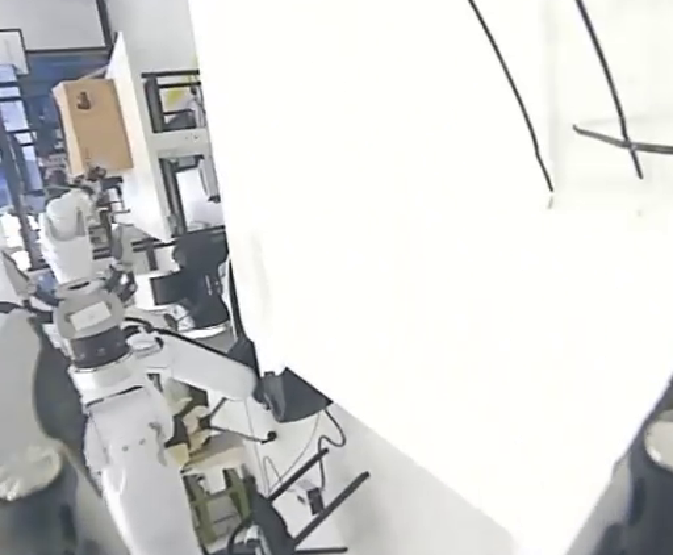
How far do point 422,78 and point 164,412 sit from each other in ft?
1.707

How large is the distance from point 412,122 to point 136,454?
0.521 meters

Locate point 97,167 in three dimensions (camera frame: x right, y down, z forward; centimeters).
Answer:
(-66.5, -31.6, 174.0)

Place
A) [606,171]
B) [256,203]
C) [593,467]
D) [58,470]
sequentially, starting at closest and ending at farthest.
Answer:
[58,470] < [606,171] < [593,467] < [256,203]

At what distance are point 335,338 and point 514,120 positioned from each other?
0.312m

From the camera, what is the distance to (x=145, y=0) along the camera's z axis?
3.981m

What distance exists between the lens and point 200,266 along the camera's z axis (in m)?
3.517

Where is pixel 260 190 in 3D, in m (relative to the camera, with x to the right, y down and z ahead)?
(-0.075, -0.098, 0.672)

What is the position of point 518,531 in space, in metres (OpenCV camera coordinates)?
(0.109, 0.147, 0.337)

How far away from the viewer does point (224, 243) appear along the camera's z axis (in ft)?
11.513

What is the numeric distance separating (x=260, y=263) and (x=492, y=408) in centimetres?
43.8

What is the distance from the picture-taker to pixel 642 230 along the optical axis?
0.227 metres

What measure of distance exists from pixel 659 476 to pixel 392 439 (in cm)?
41.2

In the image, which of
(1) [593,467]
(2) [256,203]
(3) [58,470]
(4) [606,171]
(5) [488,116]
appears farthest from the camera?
(2) [256,203]

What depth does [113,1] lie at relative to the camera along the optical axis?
498.4 centimetres

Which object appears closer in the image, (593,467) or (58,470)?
(58,470)

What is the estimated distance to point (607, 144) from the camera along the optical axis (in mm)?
234

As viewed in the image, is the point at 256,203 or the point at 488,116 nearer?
the point at 488,116

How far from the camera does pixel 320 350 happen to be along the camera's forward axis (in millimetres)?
596

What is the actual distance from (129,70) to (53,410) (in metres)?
1.764

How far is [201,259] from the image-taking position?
350.6 cm

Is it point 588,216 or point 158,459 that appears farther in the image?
point 158,459

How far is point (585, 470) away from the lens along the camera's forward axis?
278mm
